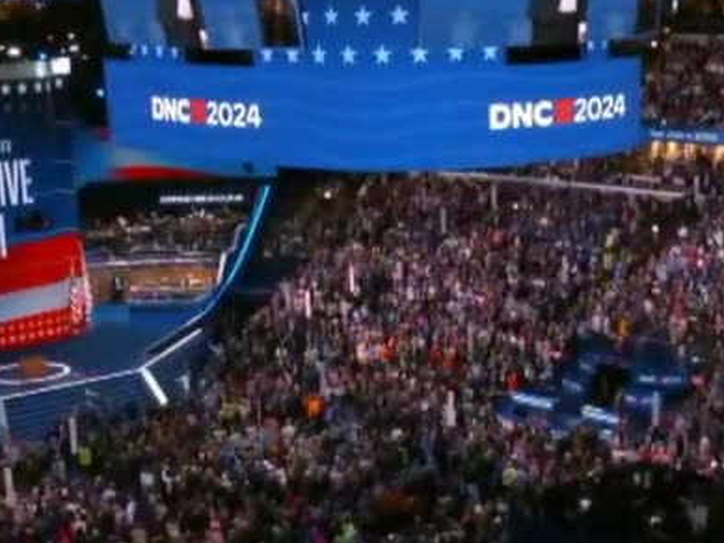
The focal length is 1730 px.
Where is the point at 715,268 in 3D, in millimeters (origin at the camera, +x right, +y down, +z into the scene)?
(6552, -63, 31638)

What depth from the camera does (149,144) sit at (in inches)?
654

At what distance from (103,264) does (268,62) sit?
79.3 ft

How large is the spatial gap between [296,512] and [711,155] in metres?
20.1

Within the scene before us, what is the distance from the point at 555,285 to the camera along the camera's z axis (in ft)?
108

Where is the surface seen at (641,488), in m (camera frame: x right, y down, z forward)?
(2.96, 2.30, 18.07)

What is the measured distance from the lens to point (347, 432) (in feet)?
81.0

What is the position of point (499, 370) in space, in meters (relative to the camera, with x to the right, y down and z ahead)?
(2.32, 1.67, 28.94)

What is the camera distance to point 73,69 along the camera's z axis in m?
36.7

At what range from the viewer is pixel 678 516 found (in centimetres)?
1713

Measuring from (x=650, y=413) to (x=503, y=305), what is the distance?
20.2ft

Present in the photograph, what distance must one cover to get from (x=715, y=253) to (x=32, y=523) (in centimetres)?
1676

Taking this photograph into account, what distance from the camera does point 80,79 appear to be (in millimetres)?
38028

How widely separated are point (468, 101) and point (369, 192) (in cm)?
2717

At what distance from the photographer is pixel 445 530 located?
1980 centimetres

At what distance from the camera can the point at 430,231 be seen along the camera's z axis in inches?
1506

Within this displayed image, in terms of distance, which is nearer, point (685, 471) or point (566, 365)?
point (685, 471)

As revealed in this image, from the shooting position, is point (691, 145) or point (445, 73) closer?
point (445, 73)

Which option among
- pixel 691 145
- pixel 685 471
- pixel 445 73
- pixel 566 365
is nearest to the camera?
pixel 445 73

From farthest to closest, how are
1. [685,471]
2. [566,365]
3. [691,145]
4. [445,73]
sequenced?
[691,145], [566,365], [685,471], [445,73]

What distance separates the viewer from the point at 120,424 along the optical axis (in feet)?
85.5

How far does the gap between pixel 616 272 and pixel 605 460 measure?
35.1 feet
